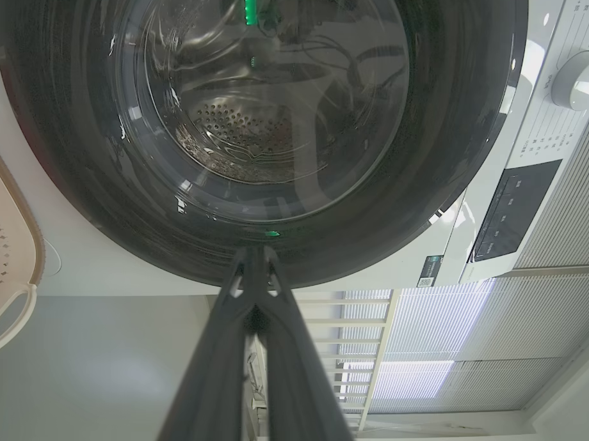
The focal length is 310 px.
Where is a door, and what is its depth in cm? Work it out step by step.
Position in the image: (55, 140)
Edges: (24, 134), (488, 134)
Span in pixels = 488 - 24 = 464 px
Actual span ≈ 49.8 cm
Distance = focal length · actual span / span in pixels = 310 · 49.8 / 464 = 33.3 cm
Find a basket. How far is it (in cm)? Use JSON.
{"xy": [11, 250], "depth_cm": 43.0}
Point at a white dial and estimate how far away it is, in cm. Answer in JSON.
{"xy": [584, 80], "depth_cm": 32.2}
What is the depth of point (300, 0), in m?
0.32
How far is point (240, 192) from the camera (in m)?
0.44
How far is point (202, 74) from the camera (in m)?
0.37
